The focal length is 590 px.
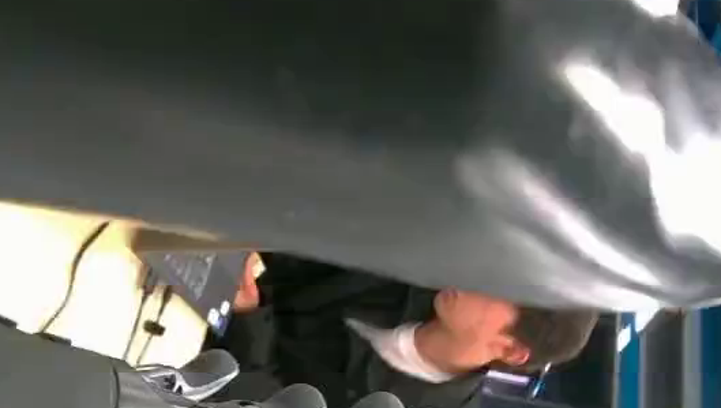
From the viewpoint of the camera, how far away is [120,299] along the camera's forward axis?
566 mm

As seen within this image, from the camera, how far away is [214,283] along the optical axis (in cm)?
73.4

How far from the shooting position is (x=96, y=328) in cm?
53.0

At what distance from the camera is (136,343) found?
23.43 inches

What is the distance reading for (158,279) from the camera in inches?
24.30
